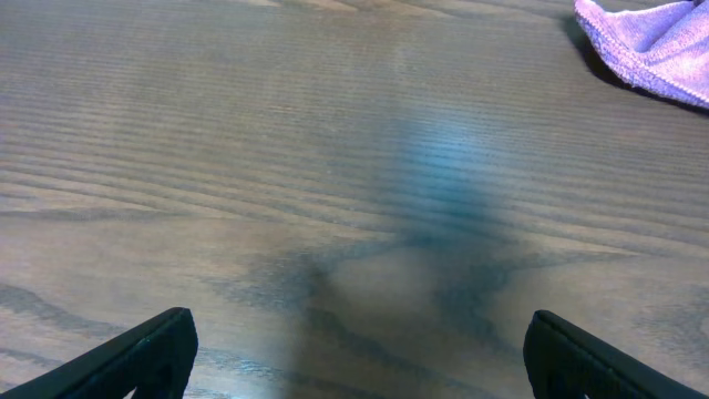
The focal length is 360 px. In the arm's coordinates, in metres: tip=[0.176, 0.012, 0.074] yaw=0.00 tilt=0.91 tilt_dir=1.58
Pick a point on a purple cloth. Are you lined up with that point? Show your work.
Purple cloth: at (650, 42)
Going straight down, the gripper lands at: (355, 348)
Gap right in the image: about 0.205 m
Gap up in the image: about 0.200 m
Image right, in the arm's axes = (cos(yaw), sin(yaw)) = (cos(0.00), sin(0.00)) = (1.000, 0.000)
Image up, in the arm's axes = (-sin(yaw), cos(yaw)) = (0.000, 1.000)
Move = gap right * image right + gap up * image up = 0.205 * (1.000, 0.000) + 0.200 * (0.000, 1.000) = (0.205, 0.200) m
New position = tip + move = (0.176, 0.012) + (0.205, 0.200) = (0.381, 0.212) m
Distance to move = sqrt(0.205^2 + 0.200^2) = 0.286 m
Lined up (within 0.02 m)? 0.286 >= 0.02, so no
